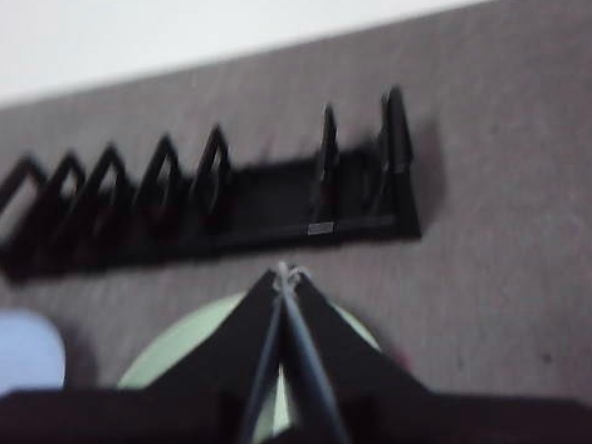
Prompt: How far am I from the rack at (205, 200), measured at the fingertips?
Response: 41.5 centimeters

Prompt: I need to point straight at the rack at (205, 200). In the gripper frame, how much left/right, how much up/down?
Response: left: 7.9 centimeters, down: 14.8 centimeters

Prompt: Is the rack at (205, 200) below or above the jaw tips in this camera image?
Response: above

